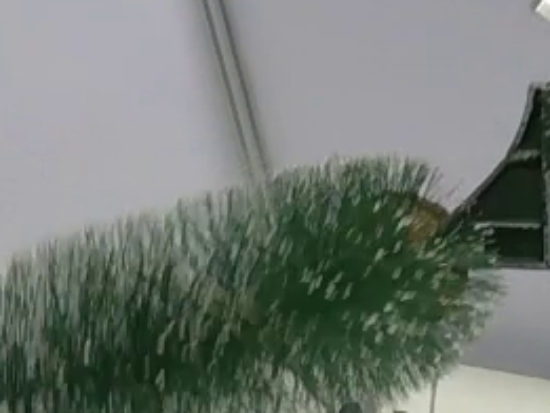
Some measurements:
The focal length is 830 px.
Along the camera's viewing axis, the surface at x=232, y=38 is 113.4 cm out.
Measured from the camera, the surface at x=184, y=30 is 110.3 cm away.
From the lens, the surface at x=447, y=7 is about 92.9 cm away.
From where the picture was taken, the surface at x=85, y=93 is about 98.7 cm away.
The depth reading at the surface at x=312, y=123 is 111.6 cm.
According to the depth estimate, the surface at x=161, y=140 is 107.6 cm from the camera.
